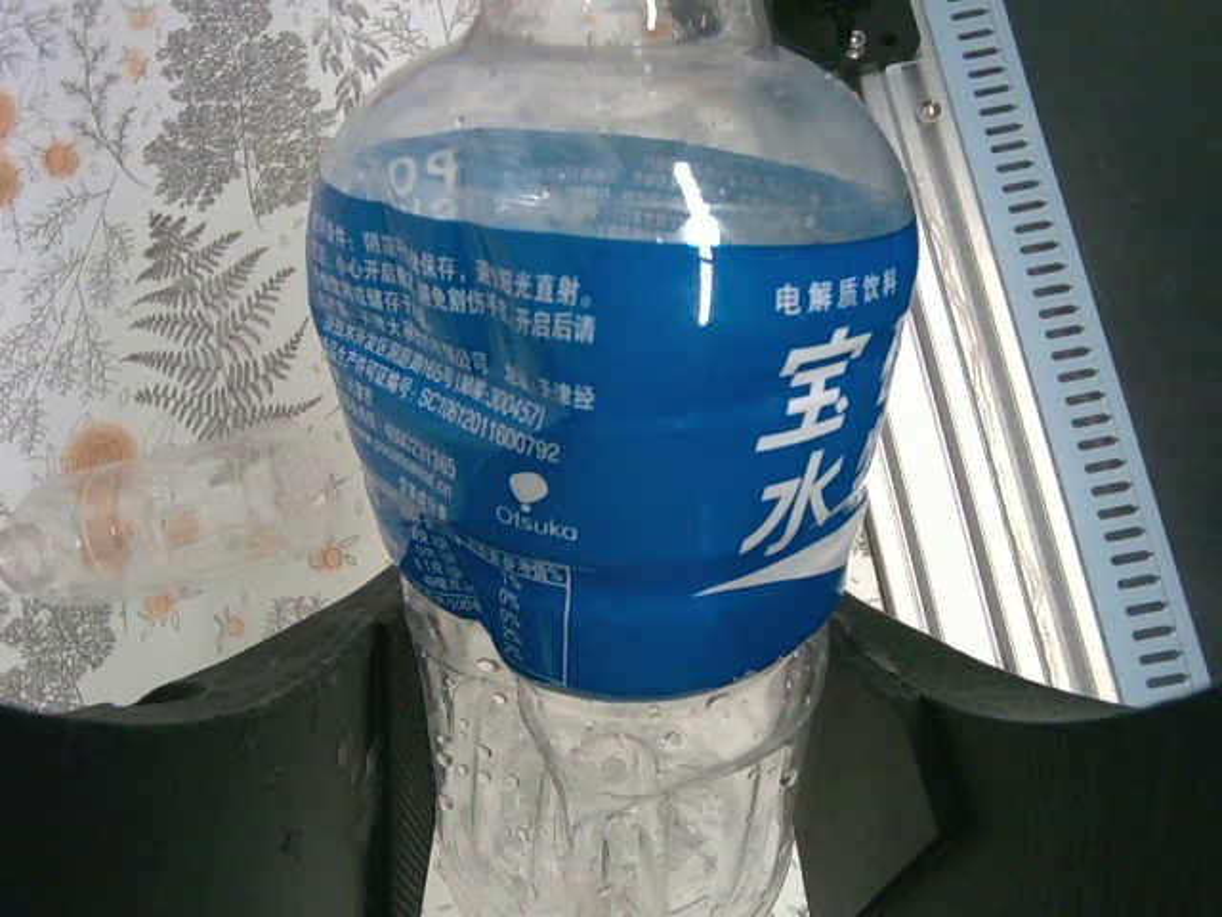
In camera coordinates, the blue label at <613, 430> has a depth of six centimetres.
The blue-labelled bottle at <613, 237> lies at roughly six centimetres from the camera.
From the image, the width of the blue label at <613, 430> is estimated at five centimetres.
